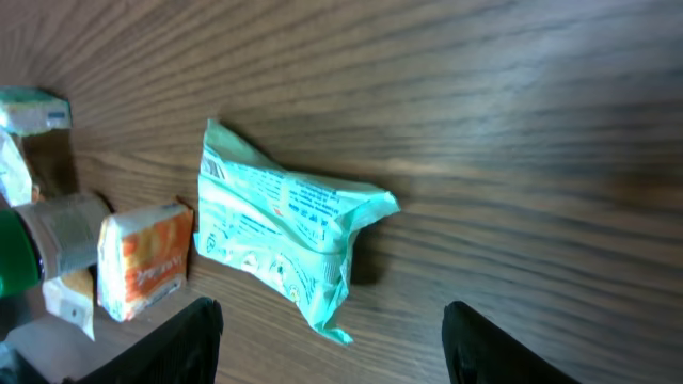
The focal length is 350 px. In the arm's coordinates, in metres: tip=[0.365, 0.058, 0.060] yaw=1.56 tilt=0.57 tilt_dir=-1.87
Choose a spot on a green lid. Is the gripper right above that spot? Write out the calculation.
Green lid: at (19, 276)
Spot straight below the gripper: (421, 235)
Offset right in the image ≈ -0.282 m
Offset up in the image ≈ -0.074 m
Image right, in the arm's axes = (cos(yaw), sin(yaw)) = (cos(1.56), sin(1.56)) = (0.011, 1.000)
Image up, in the arm's axes = (-sin(yaw), cos(yaw)) = (-1.000, 0.011)
Move = offset right × image right + offset up × image up = -0.282 × (0.011, 1.000) + (-0.074) × (-1.000, 0.011) = (0.071, -0.283) m
Goal = tip + move = (0.365, 0.058) + (0.071, -0.283) = (0.436, -0.225) m
Distance to move = √(0.071² + (-0.283)²) = 0.292 m
Lined up (within 0.02 m)? 0.292 ≥ 0.02, so no
